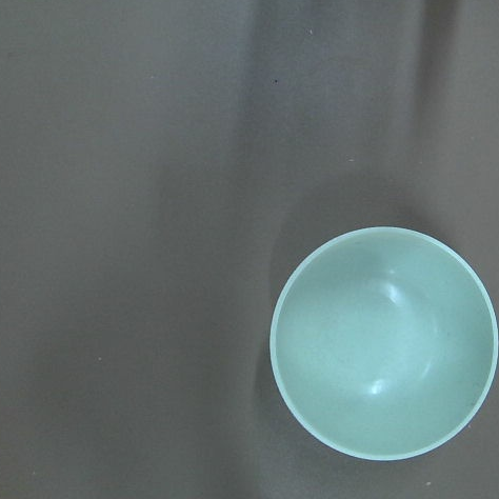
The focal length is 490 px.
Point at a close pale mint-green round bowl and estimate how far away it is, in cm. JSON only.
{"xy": [384, 331], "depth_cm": 33.7}
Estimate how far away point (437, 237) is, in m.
0.348
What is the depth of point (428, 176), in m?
0.350
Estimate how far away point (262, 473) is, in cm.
33.1
